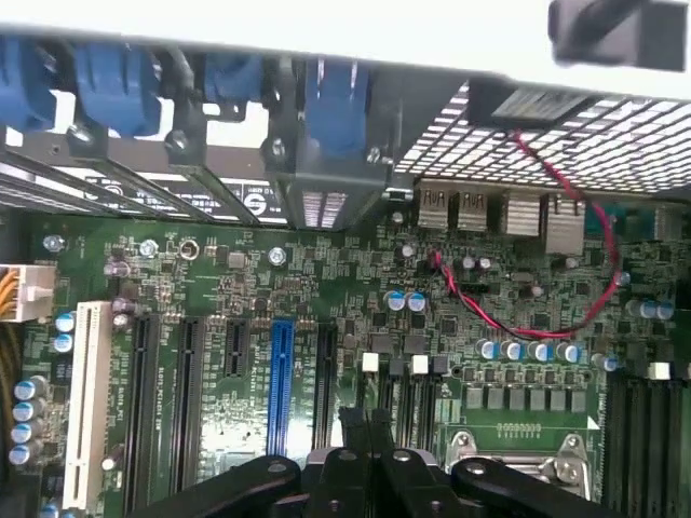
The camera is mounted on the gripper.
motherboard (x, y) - (357, 280)
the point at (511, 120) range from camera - 0.072 m
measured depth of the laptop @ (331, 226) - not in frame
